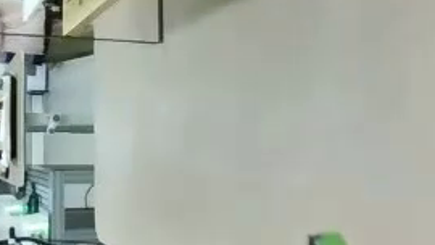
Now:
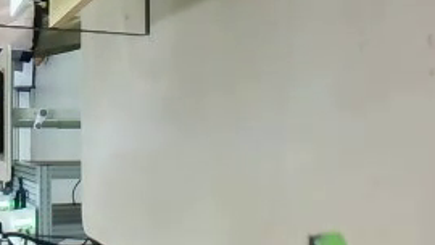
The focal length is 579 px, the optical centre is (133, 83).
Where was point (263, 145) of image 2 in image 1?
[277, 155]
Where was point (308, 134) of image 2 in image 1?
[322, 144]
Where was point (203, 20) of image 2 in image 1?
[217, 28]
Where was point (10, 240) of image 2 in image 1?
out of view
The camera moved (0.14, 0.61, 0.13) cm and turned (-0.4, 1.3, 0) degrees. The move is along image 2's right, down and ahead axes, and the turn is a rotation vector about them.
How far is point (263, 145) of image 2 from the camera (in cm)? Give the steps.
In image 1: (277, 155)
Lens distortion: small
Without the rotation = (277, 155) rotated by (0.4, -1.3, 0) degrees = (263, 151)
Disparity in y = 151 - 145 = 6 px, too small to triangulate
Estimated depth ≈ 60.1 cm
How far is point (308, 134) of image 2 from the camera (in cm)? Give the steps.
In image 1: (322, 144)
Lens distortion: too large to triangulate
Estimated depth ≈ 52.6 cm
